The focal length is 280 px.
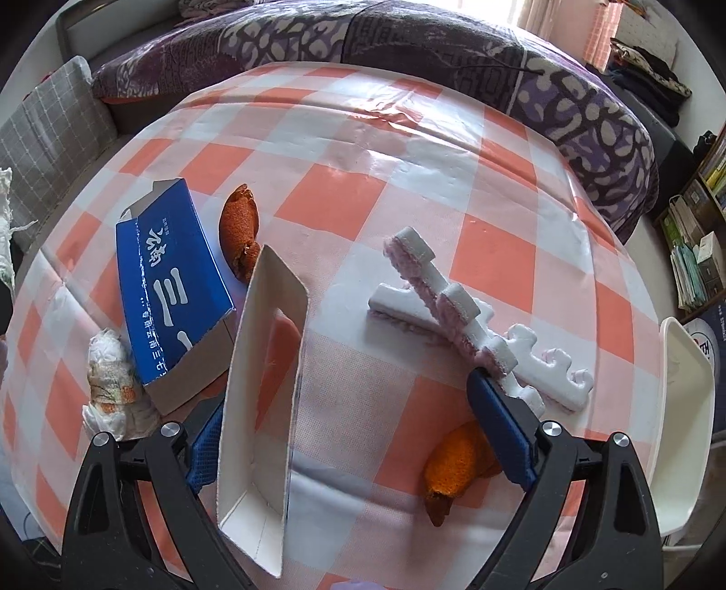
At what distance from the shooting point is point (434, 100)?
243mm

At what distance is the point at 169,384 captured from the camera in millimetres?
94

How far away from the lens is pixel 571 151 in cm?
27.3

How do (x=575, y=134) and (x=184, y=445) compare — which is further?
(x=575, y=134)

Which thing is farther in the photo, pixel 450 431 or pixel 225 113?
pixel 225 113

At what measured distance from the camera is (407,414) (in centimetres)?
11.8

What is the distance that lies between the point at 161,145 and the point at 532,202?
13.86 inches

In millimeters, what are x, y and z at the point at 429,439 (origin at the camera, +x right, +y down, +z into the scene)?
(30, 65, 113)

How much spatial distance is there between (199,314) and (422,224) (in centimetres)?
13.1

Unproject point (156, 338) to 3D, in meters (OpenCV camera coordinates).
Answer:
(-0.087, 0.018, 0.093)

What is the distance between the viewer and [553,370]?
11.9 centimetres

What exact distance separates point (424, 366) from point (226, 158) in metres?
0.209

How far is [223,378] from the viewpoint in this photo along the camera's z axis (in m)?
0.120

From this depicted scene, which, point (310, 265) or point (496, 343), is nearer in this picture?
point (496, 343)

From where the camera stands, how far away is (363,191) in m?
0.173

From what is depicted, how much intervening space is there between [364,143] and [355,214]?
2.91 inches

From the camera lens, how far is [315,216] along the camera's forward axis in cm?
16.3

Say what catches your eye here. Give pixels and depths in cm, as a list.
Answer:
- blue carton [168, 282]: 10.3 cm
- white open box [263, 386]: 11.9 cm
- checked tabletop [454, 191]: 17.9 cm
